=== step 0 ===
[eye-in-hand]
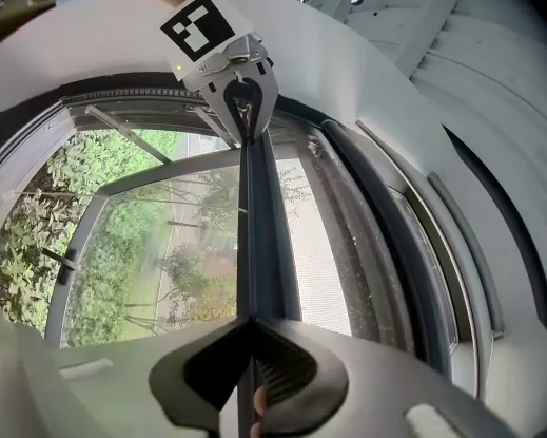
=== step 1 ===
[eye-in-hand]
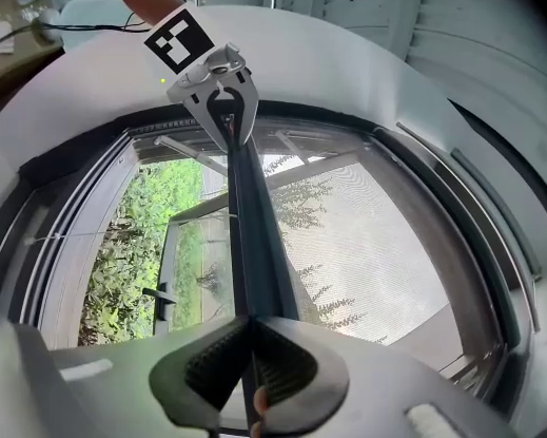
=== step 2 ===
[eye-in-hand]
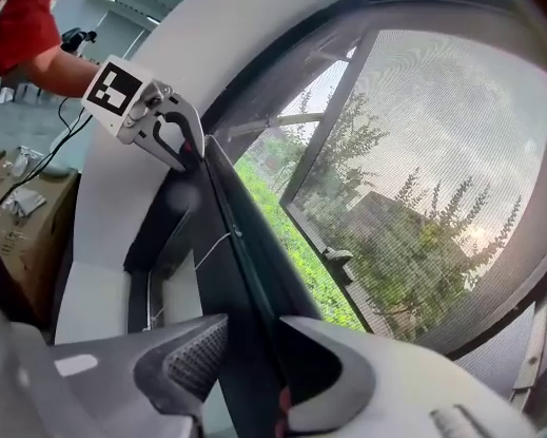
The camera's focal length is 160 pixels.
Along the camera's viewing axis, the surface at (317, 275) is 575 mm out.
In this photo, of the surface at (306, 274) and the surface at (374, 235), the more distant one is the surface at (306, 274).
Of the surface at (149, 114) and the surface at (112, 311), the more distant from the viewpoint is the surface at (112, 311).
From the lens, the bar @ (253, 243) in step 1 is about 131 mm away.
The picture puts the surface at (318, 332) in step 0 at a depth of 74 mm.
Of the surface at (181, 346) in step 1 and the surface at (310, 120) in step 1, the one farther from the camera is the surface at (310, 120) in step 1.
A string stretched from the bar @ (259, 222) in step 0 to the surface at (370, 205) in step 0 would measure 214 mm.
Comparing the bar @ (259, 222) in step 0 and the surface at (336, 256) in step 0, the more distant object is the surface at (336, 256) in step 0.
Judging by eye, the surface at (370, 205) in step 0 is 258 mm from the camera.
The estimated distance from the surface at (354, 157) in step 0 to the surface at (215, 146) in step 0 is 372 mm.
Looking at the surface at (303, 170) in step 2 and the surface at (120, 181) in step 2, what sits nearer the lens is the surface at (120, 181) in step 2.
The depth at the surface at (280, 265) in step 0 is 122 mm.
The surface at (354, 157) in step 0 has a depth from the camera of 321 mm.
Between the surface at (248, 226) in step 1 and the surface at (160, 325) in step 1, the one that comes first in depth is the surface at (248, 226) in step 1.
